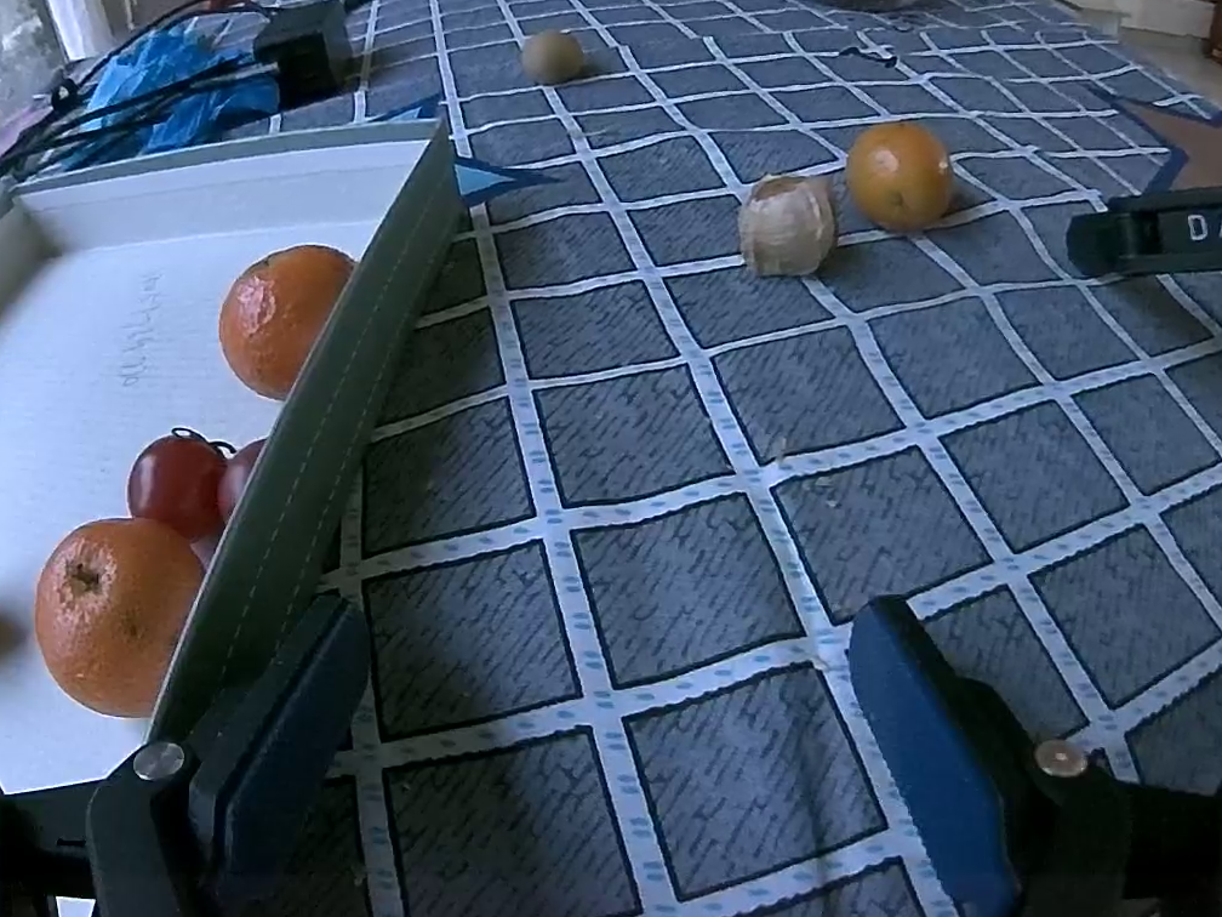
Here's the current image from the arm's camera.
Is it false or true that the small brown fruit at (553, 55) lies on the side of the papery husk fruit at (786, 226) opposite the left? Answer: false
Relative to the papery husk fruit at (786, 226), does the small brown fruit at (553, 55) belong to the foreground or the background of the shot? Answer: the background
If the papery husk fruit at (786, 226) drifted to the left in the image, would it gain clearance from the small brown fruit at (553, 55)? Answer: no
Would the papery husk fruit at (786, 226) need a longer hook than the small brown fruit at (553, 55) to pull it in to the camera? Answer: no
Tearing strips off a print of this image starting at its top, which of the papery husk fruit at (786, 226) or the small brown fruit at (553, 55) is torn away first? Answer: the small brown fruit
